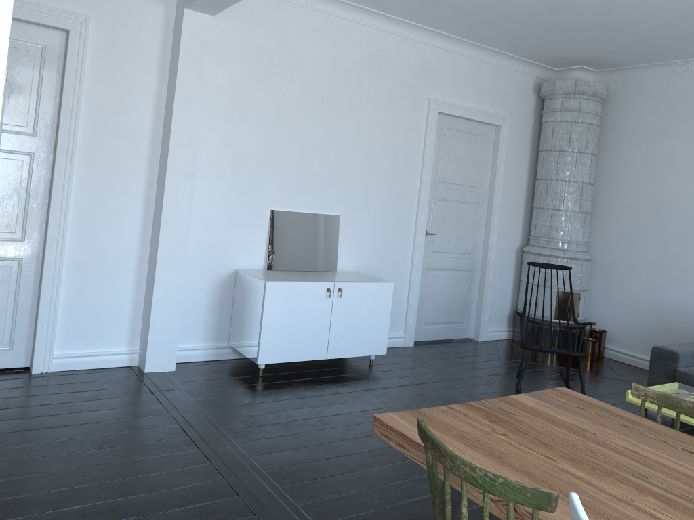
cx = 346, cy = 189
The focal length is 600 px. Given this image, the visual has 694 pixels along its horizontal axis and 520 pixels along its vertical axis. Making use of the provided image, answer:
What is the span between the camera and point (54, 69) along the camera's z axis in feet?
13.4

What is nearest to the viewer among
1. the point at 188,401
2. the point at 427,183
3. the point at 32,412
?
the point at 32,412

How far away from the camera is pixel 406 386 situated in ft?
15.2

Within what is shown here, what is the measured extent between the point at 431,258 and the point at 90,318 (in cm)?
327

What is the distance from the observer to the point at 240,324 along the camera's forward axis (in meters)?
4.70

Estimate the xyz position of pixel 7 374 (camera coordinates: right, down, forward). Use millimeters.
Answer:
(-2262, 1240, 3979)

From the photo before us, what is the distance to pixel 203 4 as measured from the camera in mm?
4179

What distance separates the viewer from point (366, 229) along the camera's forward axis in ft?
18.3

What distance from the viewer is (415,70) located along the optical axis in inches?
228

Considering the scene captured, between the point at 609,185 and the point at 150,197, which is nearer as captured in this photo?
the point at 150,197

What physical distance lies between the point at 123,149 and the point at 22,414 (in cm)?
183

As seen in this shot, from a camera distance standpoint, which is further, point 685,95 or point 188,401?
point 685,95

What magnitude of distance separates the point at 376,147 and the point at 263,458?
10.2 ft

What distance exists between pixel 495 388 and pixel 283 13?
3.53 metres

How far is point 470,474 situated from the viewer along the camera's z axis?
57.7 inches

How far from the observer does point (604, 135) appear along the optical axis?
663 cm

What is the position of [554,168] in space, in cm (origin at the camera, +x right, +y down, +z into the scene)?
(222, -22, 639)

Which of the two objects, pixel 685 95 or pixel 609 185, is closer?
pixel 685 95

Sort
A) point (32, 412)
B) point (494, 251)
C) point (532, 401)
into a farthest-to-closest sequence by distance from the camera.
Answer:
point (494, 251) > point (32, 412) > point (532, 401)

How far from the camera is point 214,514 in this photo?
2585mm

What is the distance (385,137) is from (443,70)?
3.28ft

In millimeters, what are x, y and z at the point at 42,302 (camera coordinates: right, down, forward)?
(-2070, 771, 4054)

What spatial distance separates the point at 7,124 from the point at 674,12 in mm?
4910
